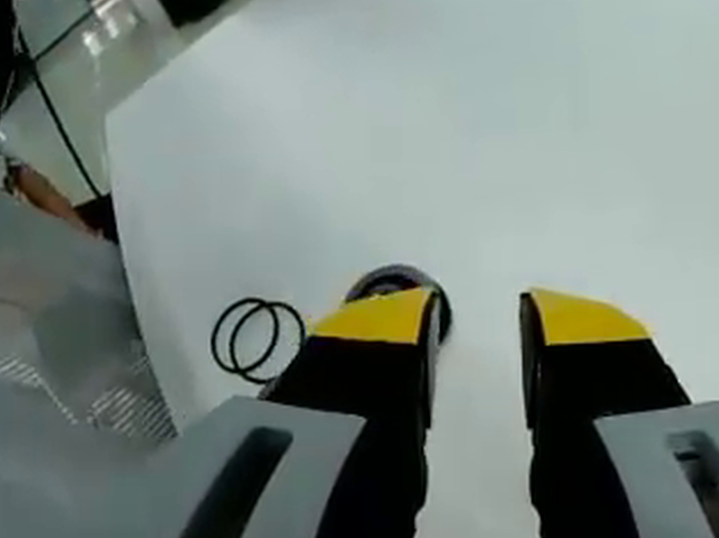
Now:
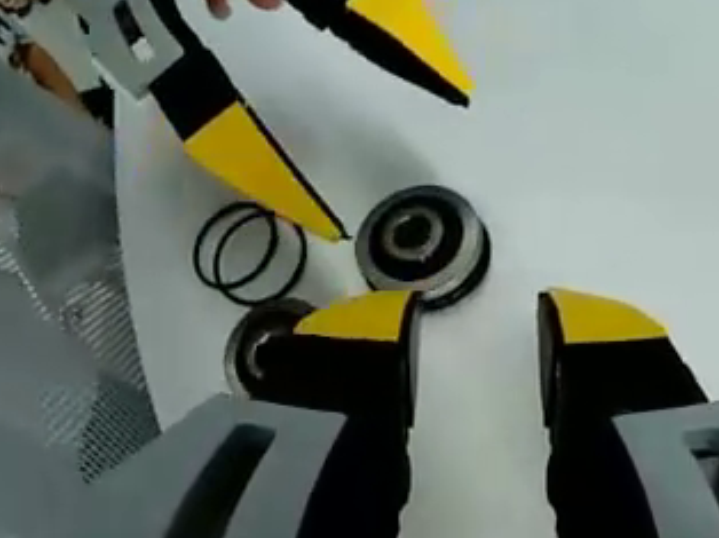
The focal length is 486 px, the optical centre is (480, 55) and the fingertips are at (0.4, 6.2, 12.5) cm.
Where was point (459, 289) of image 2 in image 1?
[439, 337]
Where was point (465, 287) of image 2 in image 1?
[441, 338]
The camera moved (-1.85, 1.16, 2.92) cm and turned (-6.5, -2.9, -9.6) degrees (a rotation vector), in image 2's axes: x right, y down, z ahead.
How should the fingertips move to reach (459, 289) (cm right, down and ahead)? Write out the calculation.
Match in image 1: (439, 337)
Lens distortion: too large to triangulate
Estimated depth ~ 13.5 cm
Right of the camera ~ -0.6 cm
Down from the camera ~ 7.1 cm
From the fingertips = (right, down, depth) - fingertips = (-0.6, 7.1, 13.5) - (0.4, 6.2, 12.5) = (-1.0, 0.9, 1.0) cm
Between the fingers? maybe
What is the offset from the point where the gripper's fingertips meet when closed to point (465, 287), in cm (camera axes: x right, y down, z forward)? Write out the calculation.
Match in image 1: (441, 338)
Lens distortion: too large to triangulate
Estimated depth ~ 13.6 cm
Right of the camera ~ -0.4 cm
Down from the camera ~ 7.0 cm
From the fingertips = (right, down, depth) - fingertips = (-0.4, 7.0, 13.6) - (0.4, 6.2, 12.5) = (-0.8, 0.8, 1.1) cm
Between the fingers? maybe
